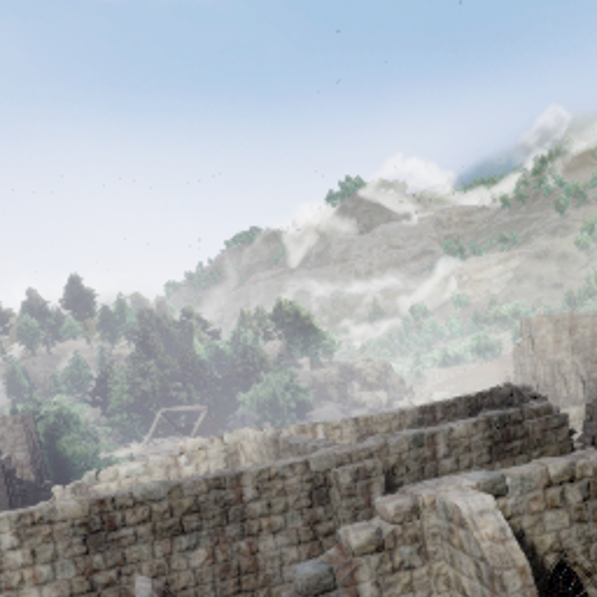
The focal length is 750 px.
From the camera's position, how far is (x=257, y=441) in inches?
992

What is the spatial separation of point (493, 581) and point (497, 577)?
0.19m

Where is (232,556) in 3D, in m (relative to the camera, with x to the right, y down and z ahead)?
(-1.53, 5.97, 16.74)

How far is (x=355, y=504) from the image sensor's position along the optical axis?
56.7 ft

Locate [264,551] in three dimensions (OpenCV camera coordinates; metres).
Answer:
(-0.80, 5.96, 16.95)

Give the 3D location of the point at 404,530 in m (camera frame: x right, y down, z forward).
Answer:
(2.03, 4.51, 13.76)

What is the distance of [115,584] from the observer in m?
16.0

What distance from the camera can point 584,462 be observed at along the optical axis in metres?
14.8

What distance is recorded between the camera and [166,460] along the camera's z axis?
26109mm

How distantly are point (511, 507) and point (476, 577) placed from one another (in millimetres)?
2570

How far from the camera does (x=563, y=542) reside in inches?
571

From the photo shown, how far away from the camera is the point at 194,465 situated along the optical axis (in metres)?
26.3

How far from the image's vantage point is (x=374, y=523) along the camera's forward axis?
14.3m

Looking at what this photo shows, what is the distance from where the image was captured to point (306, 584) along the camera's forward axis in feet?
43.1
